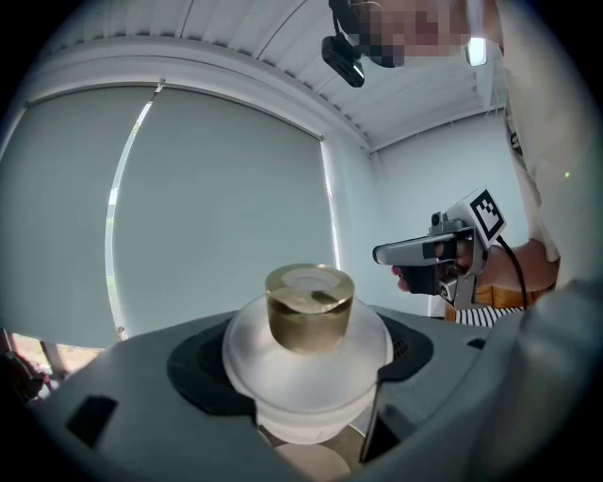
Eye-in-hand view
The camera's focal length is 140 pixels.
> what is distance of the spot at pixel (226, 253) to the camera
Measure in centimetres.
84.0 centimetres
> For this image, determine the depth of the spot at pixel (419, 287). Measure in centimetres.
17.3 centimetres
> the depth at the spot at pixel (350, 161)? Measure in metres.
1.649 metres
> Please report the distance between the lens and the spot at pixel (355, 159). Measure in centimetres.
176.4 centimetres
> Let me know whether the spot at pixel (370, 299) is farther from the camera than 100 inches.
no
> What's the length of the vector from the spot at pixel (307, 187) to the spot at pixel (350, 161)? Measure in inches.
31.8 inches
